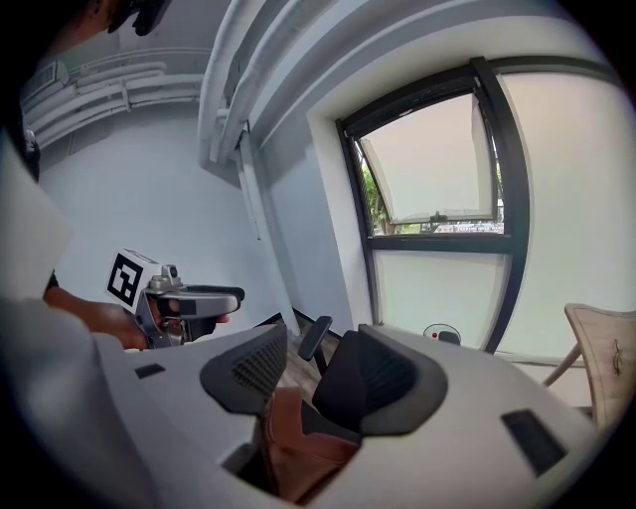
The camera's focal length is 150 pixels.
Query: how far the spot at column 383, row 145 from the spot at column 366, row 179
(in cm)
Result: 27.9 cm
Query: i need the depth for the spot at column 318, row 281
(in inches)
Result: 50.6 in
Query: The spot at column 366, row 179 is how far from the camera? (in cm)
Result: 101.7 cm
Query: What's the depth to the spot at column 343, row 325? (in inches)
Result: 47.1 in
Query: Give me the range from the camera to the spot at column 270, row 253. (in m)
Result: 1.352 m
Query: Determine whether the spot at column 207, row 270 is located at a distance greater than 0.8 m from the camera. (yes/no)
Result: yes
